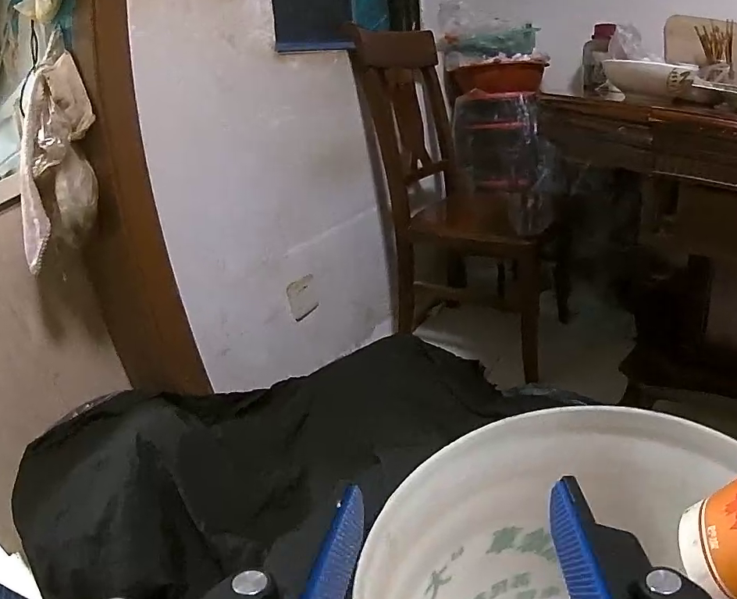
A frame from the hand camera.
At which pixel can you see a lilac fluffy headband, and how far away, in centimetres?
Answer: I can't find the lilac fluffy headband in this picture.
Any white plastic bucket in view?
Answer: yes
